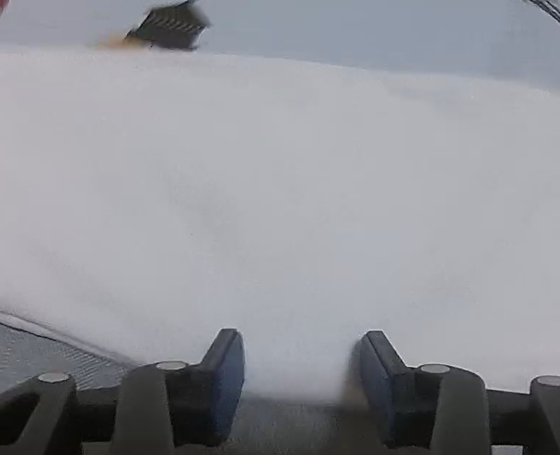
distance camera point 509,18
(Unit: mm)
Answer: 254 millimeters
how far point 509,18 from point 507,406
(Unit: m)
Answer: 0.231 meters
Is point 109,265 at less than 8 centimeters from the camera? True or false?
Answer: false
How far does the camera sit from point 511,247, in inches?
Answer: 7.7 inches
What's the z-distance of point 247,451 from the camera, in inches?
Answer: 6.5 inches
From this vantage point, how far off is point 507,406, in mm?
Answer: 93 millimeters
